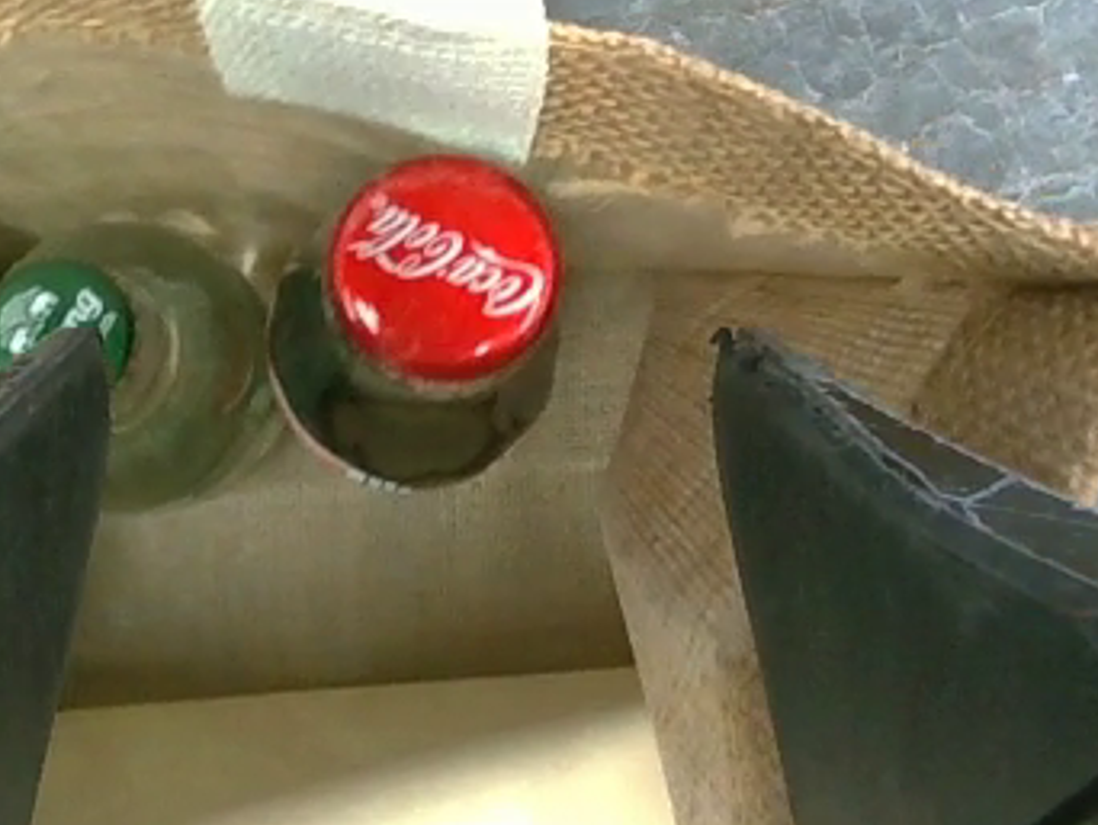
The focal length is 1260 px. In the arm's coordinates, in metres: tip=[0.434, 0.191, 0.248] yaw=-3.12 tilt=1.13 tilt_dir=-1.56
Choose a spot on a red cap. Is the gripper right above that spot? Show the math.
Red cap: pixel (441, 271)
Going straight down, the gripper lands at: (407, 370)
Gap right in the image ≈ 0.004 m
Gap up in the image ≈ 0.010 m
Image right, in the arm's axes = (cos(yaw), sin(yaw)) = (cos(-3.12), sin(-3.12)) = (-1.000, -0.022)
Image up, in the arm's axes = (-sin(yaw), cos(yaw)) = (0.022, -1.000)
Move = gap right · image right + gap up · image up = 0.004 · (-1.000, -0.022) + 0.010 · (0.022, -1.000) = (-0.004, -0.010) m
New position = tip + move = (0.434, 0.191) + (-0.004, -0.010) = (0.430, 0.181) m
Length of the move = √((-0.004)² + (-0.010)²) = 0.011 m
Lined up (within 0.02 m)? 0.011 < 0.02, so yes
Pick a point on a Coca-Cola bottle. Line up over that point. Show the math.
Coca-Cola bottle: pixel (412, 345)
Going straight down, the gripper lands at: (407, 370)
Gap right in the image ≈ 0.001 m
Gap up in the image ≈ 0.001 m
Image right, in the arm's axes = (cos(yaw), sin(yaw)) = (cos(-3.12), sin(-3.12)) = (-1.000, -0.022)
Image up, in the arm's axes = (-sin(yaw), cos(yaw)) = (0.022, -1.000)
Move = gap right · image right + gap up · image up = 0.001 · (-1.000, -0.022) + 0.001 · (0.022, -1.000) = (-0.001, -0.001) m
New position = tip + move = (0.434, 0.191) + (-0.001, -0.001) = (0.433, 0.190) m
Length of the move = √((-0.001)² + (-0.001)²) = 0.001 m
Lined up to begin with (within 0.02 m)? 0.001 < 0.02, so yes
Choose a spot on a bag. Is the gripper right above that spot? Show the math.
Bag: pixel (219, 30)
Going straight down, the gripper lands at: (407, 370)
Gap right in the image ≈ -0.021 m
Gap up in the image ≈ 0.035 m
Image right, in the arm's axes = (cos(yaw), sin(yaw)) = (cos(-3.12), sin(-3.12)) = (-1.000, -0.022)
Image up, in the arm's axes = (-sin(yaw), cos(yaw)) = (0.022, -1.000)
Move = gap right · image right + gap up · image up = -0.021 · (-1.000, -0.022) + 0.035 · (0.022, -1.000) = (0.022, -0.035) m
New position = tip + move = (0.434, 0.191) + (0.022, -0.035) = (0.456, 0.156) m
Length of the move = √(0.022² + (-0.035)²) = 0.041 m
Lined up (within 0.02 m)? 0.041 ≥ 0.02, so no
